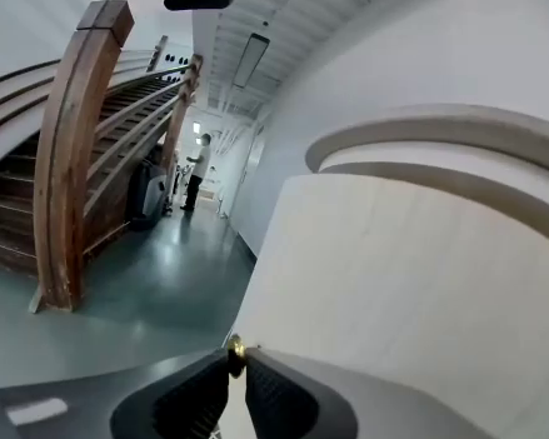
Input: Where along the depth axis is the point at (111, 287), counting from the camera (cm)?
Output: 78.4 centimetres
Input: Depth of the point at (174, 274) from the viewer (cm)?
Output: 118.2 centimetres
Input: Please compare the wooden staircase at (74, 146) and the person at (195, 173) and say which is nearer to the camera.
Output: the wooden staircase
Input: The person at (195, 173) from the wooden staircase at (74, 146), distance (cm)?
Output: 313.0 centimetres
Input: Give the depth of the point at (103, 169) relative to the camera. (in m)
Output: 0.797 metres
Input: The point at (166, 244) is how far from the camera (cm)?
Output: 162.1 centimetres
